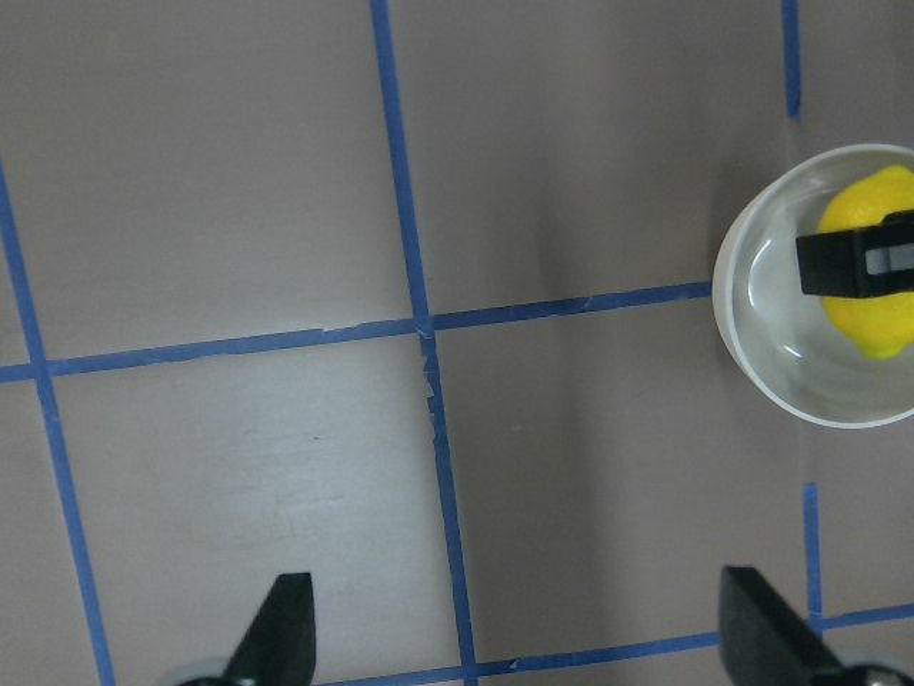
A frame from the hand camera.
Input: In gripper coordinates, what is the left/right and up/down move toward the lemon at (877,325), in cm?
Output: 20.7 cm right, 4.6 cm up
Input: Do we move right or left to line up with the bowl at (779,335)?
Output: right
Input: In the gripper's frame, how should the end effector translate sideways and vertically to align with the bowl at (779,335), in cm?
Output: 18.8 cm right, 3.4 cm up
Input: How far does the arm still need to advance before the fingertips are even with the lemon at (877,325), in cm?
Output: 19.9 cm
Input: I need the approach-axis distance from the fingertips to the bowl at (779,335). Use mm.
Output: 268 mm
